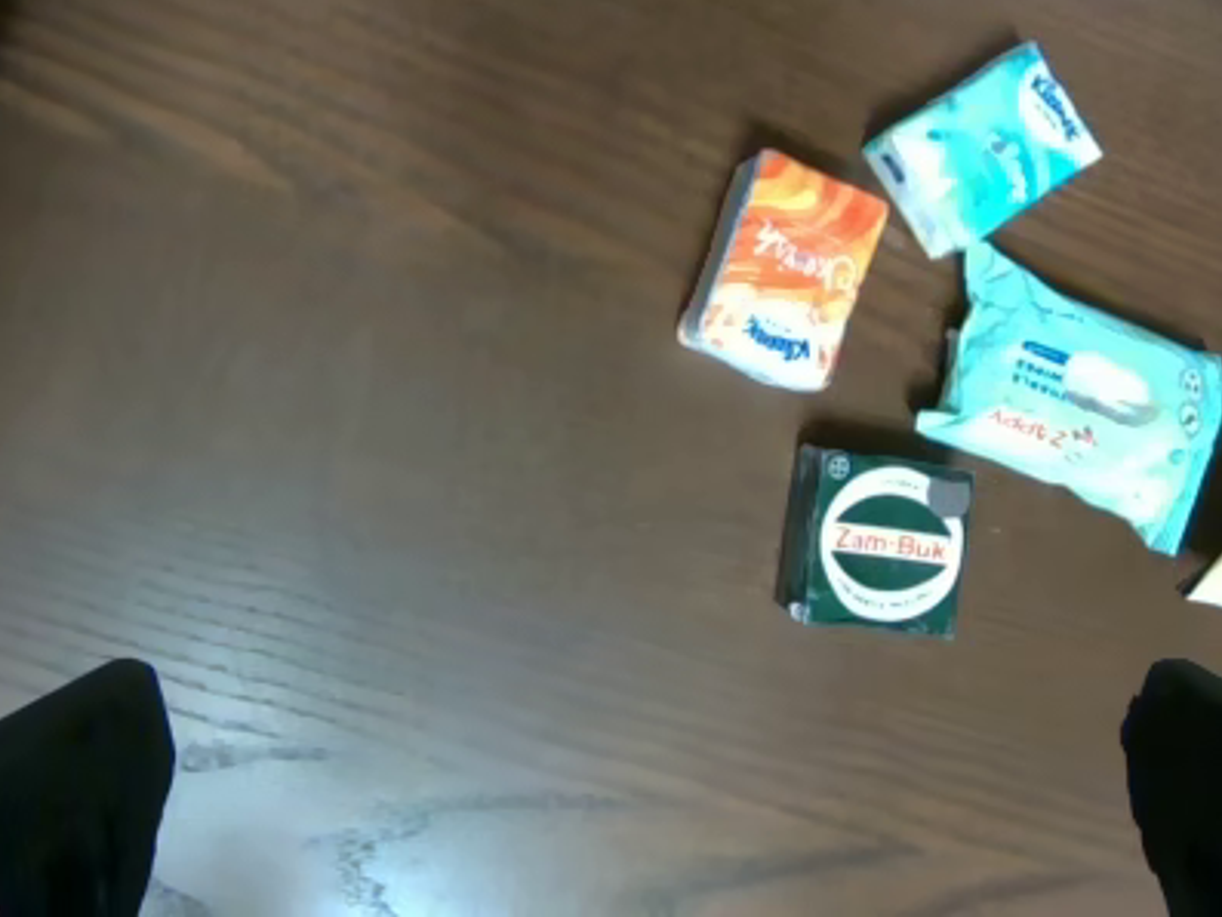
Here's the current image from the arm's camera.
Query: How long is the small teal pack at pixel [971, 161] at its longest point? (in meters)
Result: 0.075
